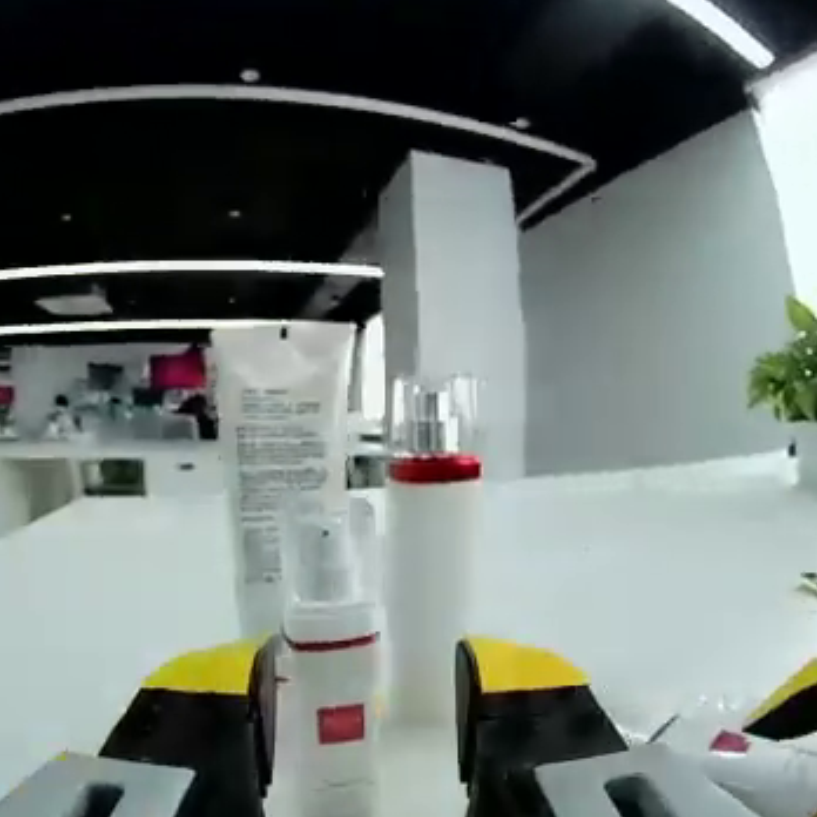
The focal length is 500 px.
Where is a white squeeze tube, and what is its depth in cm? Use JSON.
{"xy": [278, 374], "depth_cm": 20.6}
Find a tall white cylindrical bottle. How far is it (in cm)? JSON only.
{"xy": [435, 503], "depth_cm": 20.8}
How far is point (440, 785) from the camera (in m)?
0.158
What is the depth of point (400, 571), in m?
0.217
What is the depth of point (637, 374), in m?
2.793
